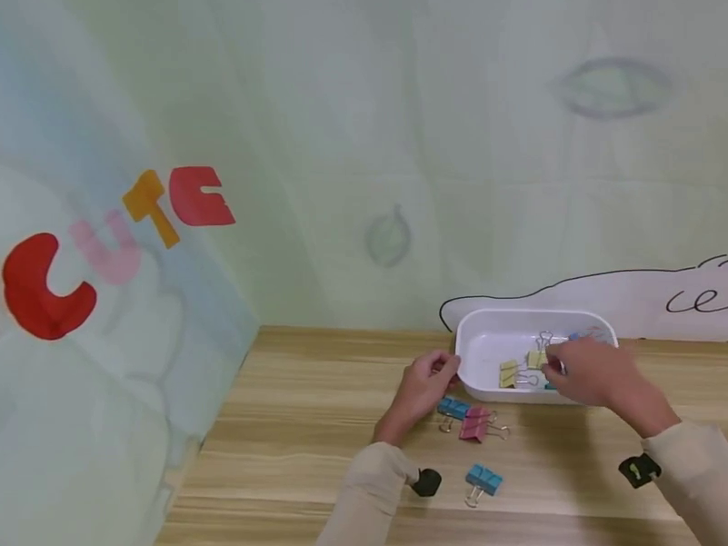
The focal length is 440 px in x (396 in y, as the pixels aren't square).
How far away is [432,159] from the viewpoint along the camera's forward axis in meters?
0.503

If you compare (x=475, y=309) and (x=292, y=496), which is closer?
(x=292, y=496)

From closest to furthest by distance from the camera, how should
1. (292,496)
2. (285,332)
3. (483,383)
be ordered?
1. (292,496)
2. (483,383)
3. (285,332)

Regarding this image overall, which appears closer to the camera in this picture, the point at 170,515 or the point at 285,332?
the point at 170,515

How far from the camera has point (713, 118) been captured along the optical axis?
406 mm

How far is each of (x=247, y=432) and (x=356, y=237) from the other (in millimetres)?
346

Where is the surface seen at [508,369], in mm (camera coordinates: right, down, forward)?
(221, 166, 655)

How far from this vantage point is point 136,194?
1.809 ft

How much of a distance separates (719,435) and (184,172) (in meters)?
0.666

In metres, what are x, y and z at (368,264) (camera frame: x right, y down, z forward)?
(0.009, -0.014, 0.658)

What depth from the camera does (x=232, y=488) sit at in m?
0.623

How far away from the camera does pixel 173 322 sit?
61.3cm

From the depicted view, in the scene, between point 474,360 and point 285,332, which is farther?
point 285,332

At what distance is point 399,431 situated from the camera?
21.15 inches

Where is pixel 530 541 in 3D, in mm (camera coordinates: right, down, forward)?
(200, 363, 506)

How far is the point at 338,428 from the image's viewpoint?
2.149 feet

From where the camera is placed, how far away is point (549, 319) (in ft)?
2.185

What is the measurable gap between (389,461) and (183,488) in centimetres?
30.2

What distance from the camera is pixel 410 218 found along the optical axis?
1.911 feet

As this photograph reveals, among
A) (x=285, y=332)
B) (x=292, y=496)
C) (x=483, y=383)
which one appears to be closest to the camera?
(x=292, y=496)

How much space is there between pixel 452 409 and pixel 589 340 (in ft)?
0.783

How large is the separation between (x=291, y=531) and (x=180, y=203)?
1.524 feet

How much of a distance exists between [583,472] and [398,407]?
26.6cm
